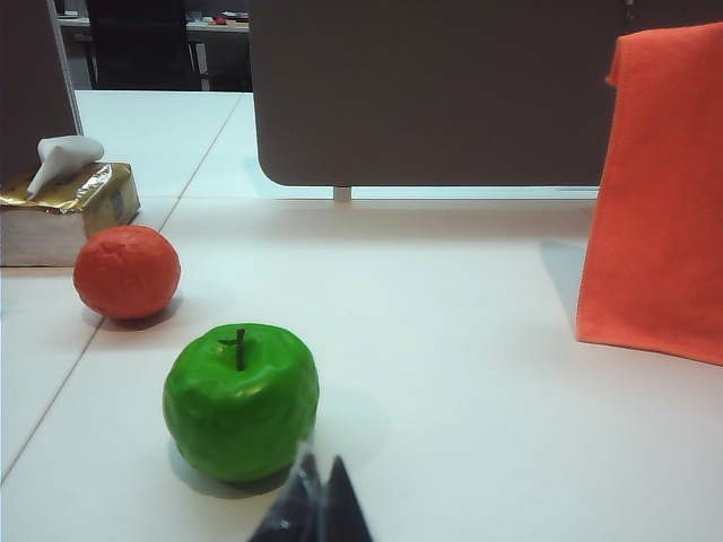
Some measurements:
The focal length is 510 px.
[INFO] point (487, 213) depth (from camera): 636 mm
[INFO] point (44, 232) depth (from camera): 458 mm
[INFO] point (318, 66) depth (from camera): 566 mm
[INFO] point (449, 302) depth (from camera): 450 mm
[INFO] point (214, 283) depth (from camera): 462 mm
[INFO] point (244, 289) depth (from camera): 454 mm
